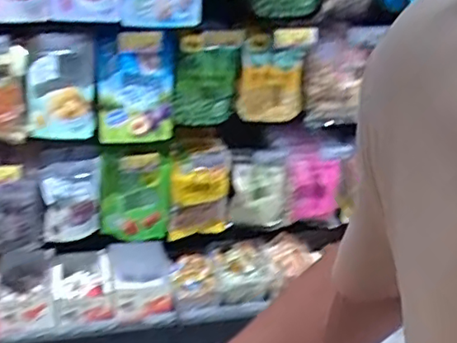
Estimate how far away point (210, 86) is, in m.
1.46
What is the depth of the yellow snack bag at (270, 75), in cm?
154.1
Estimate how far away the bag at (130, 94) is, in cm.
140.0
